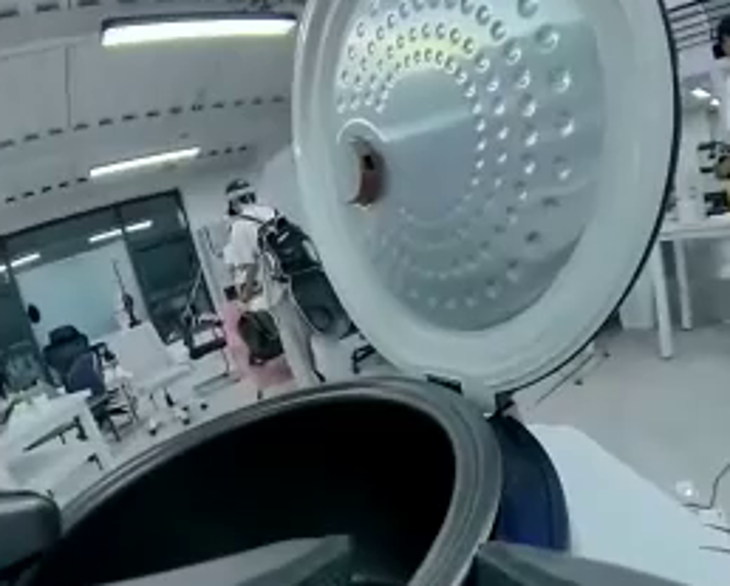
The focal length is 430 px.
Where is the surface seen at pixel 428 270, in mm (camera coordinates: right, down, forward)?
(36, -13, 238)

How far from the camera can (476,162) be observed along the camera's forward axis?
0.616ft

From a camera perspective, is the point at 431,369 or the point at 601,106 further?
the point at 431,369

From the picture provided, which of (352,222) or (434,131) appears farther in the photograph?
(352,222)

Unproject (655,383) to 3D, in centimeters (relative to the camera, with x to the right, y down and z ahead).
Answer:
(145.3, 43.6, 182.1)

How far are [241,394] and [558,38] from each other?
3.907 metres

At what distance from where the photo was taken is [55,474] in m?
1.436

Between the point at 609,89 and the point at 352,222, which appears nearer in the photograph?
the point at 609,89

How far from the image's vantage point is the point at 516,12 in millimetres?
147

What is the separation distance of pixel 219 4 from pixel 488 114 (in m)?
3.232

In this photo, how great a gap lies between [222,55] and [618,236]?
12.995 ft

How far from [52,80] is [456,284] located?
12.460 ft

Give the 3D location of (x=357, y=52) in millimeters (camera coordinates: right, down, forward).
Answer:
(-6, -144, 242)

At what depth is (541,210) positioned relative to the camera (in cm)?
16.1

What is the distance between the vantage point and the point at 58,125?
340.3 centimetres

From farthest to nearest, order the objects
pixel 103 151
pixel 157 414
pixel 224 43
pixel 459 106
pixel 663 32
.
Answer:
pixel 103 151, pixel 157 414, pixel 224 43, pixel 459 106, pixel 663 32

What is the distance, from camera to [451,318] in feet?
0.746

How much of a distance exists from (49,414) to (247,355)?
154.2cm

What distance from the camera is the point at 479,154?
18.5 centimetres

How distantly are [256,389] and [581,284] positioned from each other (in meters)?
3.832

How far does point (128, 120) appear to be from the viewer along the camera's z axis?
12.782 feet

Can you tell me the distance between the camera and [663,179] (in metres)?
0.106

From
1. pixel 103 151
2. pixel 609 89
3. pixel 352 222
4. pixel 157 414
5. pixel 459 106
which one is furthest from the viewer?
pixel 103 151
